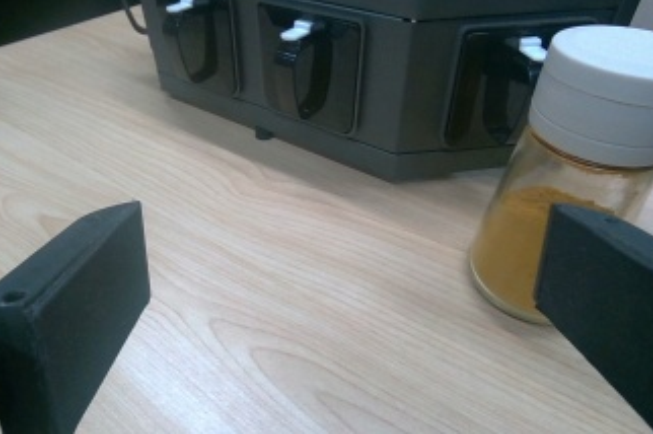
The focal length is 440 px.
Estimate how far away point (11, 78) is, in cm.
52.0
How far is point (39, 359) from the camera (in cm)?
6.1
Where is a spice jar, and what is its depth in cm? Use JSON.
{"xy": [631, 80], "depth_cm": 15.3}
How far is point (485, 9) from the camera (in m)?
0.256
